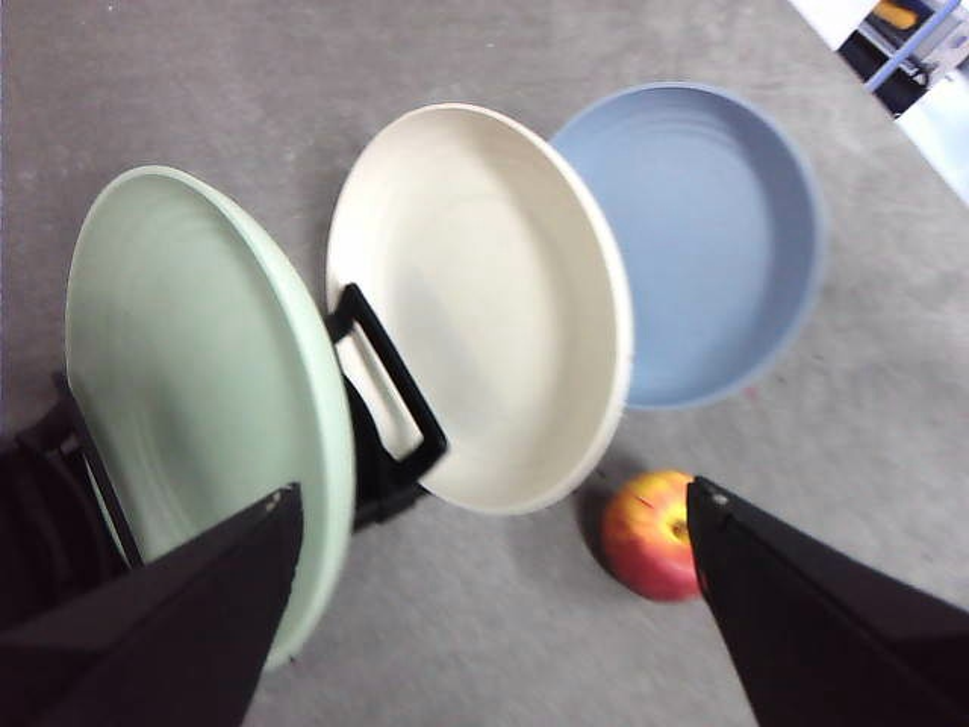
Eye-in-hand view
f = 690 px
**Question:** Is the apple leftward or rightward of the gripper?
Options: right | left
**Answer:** right

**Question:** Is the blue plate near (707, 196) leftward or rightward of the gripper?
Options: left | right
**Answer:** right

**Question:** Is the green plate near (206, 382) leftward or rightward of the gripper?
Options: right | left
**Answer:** left

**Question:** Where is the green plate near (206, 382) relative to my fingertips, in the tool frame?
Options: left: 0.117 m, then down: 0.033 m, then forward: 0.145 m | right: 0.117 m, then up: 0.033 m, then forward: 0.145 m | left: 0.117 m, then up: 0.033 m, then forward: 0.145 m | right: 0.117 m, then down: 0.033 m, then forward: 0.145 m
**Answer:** left: 0.117 m, then down: 0.033 m, then forward: 0.145 m

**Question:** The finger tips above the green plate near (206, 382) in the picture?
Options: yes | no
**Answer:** no

